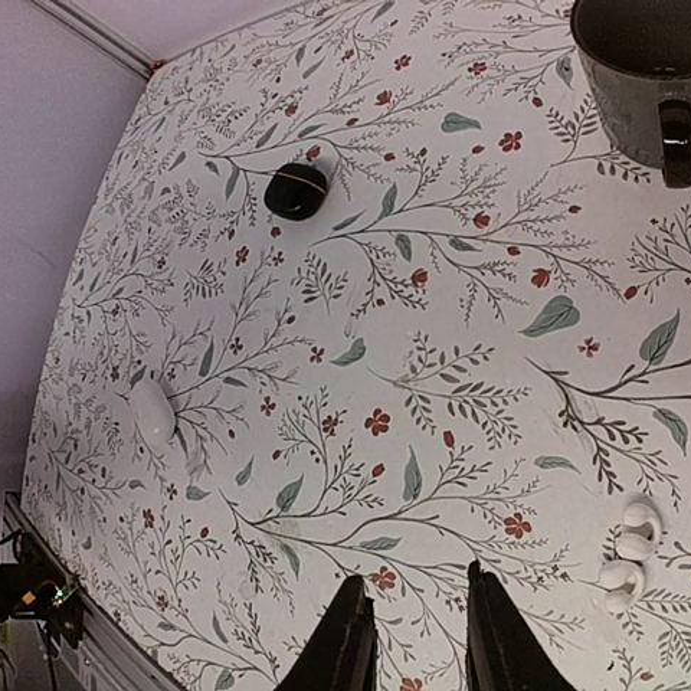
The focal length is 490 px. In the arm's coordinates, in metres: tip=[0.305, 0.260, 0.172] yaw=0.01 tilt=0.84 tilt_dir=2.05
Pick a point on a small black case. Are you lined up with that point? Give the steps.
Small black case: pixel (297, 190)
Spot straight below the gripper: (562, 521)
Gap right in the picture ≈ -0.165 m
Gap up in the picture ≈ 0.235 m
Picture right, in the arm's axes = (cos(yaw), sin(yaw)) = (cos(0.01), sin(0.01)) = (1.000, 0.010)
Picture up, in the arm's axes = (-sin(yaw), cos(yaw)) = (-0.010, 1.000)
Move = gap right * picture right + gap up * picture up = -0.165 * (1.000, 0.010) + 0.235 * (-0.010, 1.000) = (-0.167, 0.233) m
Target = tip + move = (0.305, 0.260) + (-0.167, 0.233) = (0.138, 0.493) m
Length of the move = sqrt((-0.167)^2 + 0.233^2) = 0.287 m
Lined up (within 0.02 m)? 0.287 >= 0.02, so no
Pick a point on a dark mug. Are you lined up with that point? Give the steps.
Dark mug: pixel (661, 61)
Spot straight below the gripper: (562, 521)
Gap right in the picture ≈ 0.101 m
Gap up in the picture ≈ 0.244 m
Picture right, in the arm's axes = (cos(yaw), sin(yaw)) = (cos(0.01), sin(0.01)) = (1.000, 0.010)
Picture up, in the arm's axes = (-sin(yaw), cos(yaw)) = (-0.010, 1.000)
Move = gap right * picture right + gap up * picture up = 0.101 * (1.000, 0.010) + 0.244 * (-0.010, 1.000) = (0.099, 0.245) m
Target = tip + move = (0.305, 0.260) + (0.099, 0.245) = (0.404, 0.505) m
Length of the move = sqrt(0.099^2 + 0.245^2) = 0.264 m
Lined up (within 0.02 m)? 0.264 >= 0.02, so no
